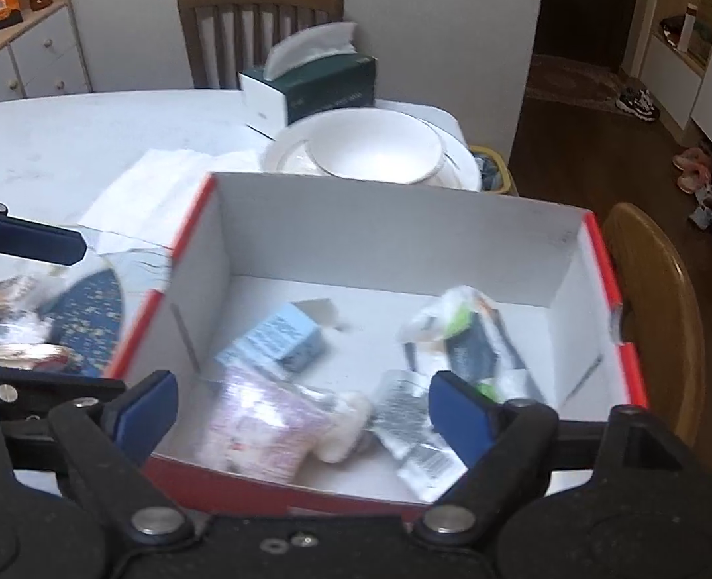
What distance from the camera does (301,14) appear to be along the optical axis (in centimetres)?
108.0

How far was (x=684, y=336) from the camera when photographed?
1.143 feet

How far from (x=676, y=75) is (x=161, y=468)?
2844mm

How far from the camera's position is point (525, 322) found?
38.8 centimetres

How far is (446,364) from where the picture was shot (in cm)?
33.6

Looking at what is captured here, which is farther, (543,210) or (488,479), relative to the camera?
(543,210)

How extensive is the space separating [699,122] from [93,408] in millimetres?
2647

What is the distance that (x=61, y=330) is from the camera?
0.363 metres

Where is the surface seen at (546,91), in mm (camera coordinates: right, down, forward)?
(1019, -1015, 2303)

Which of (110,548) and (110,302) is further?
(110,302)

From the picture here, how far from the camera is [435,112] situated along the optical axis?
0.611 metres

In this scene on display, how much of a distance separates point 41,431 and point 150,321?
18.6 centimetres

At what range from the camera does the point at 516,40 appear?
1.129 metres

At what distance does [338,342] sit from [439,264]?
9.7cm

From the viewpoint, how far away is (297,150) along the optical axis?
470 mm

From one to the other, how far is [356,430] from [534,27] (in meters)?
1.195

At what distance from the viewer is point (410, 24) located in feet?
3.693

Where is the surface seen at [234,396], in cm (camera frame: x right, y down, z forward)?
(-6.8, 6.2, 27.1)

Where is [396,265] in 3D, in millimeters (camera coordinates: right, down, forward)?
(31, -19, 382)

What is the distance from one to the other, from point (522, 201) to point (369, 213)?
0.356ft

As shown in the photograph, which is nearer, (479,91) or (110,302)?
(110,302)

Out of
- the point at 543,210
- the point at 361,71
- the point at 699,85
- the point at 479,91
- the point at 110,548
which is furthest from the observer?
the point at 699,85

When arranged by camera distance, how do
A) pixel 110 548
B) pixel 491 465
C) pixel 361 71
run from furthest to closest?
pixel 361 71, pixel 491 465, pixel 110 548
